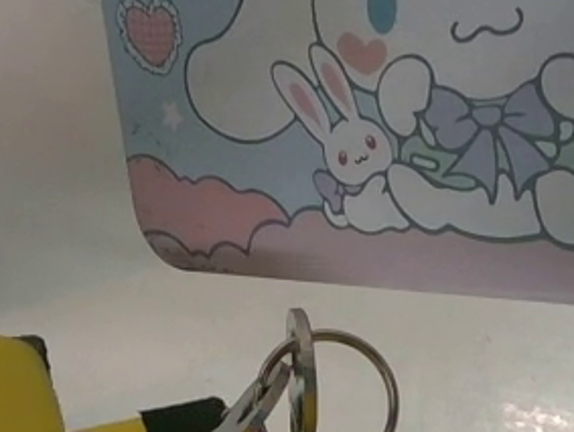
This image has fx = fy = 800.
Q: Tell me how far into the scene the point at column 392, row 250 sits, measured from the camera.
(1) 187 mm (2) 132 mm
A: (2)
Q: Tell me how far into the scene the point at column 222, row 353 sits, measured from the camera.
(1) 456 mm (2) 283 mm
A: (2)
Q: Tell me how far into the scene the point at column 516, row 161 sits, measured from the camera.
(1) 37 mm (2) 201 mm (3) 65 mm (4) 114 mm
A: (4)
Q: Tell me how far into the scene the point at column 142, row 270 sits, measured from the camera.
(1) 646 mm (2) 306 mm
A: (2)
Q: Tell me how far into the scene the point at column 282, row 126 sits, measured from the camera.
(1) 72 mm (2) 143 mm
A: (2)
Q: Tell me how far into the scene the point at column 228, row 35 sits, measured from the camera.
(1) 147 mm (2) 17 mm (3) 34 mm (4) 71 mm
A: (1)
